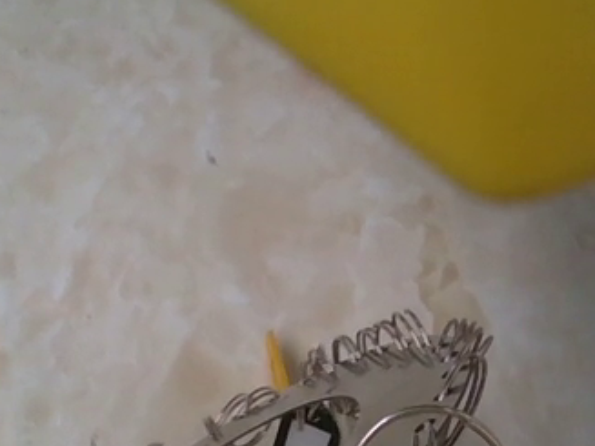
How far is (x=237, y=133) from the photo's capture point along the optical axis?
345mm

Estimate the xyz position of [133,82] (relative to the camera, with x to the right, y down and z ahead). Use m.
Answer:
(-0.078, -0.066, 0.353)

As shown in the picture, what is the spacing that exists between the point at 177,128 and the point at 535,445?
21.2cm

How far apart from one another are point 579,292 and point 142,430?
202mm

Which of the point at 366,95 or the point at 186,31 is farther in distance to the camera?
the point at 186,31

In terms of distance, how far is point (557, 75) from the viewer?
5.4 centimetres

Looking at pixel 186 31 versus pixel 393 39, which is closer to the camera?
pixel 393 39

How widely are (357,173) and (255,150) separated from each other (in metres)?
0.049

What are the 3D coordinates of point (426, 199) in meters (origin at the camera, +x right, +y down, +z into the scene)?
(0.061, -0.011, 0.339)

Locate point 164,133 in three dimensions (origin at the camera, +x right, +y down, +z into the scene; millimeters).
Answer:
(-61, -40, 340)

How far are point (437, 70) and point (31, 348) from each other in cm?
25.9

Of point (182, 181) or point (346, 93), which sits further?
point (182, 181)

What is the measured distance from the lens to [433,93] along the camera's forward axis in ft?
0.189

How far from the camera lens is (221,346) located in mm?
290

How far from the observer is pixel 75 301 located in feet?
0.958

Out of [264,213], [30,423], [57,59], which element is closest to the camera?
[30,423]

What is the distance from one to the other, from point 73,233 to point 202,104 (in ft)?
0.295

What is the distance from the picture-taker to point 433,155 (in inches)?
2.43

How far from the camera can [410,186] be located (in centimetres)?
34.2

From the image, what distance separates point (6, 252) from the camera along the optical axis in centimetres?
30.0

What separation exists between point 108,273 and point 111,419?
62 millimetres

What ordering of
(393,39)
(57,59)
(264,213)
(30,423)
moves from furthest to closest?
(57,59)
(264,213)
(30,423)
(393,39)

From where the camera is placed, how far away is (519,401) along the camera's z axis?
0.293 metres
